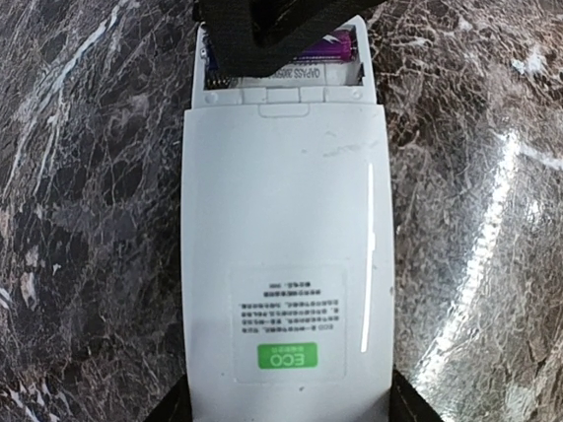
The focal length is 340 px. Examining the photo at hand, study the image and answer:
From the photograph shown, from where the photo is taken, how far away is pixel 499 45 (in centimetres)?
9.5

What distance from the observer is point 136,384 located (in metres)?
0.11

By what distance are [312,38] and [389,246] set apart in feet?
0.18

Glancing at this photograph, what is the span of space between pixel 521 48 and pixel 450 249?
0.08 m

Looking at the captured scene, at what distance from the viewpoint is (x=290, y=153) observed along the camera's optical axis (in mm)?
84

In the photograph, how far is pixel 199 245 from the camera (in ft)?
0.27

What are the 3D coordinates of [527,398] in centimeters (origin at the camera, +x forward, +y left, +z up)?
(8.7, -9.0, -6.8)

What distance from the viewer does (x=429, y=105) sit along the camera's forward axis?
0.10 m

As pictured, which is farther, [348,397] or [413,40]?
[413,40]

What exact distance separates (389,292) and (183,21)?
118 mm

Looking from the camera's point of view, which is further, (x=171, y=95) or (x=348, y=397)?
(x=171, y=95)

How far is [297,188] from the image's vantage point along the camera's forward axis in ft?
0.27

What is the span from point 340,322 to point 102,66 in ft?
0.42

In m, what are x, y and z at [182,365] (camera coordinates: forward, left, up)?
(0.105, 0.034, -0.053)

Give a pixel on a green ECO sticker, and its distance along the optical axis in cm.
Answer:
(288, 355), 7.9 cm

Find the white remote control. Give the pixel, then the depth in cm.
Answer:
(284, 270), 8.1 cm

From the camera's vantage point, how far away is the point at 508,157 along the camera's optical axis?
0.307 ft

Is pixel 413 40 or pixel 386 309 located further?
pixel 413 40

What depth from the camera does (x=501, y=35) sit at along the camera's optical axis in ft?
0.31
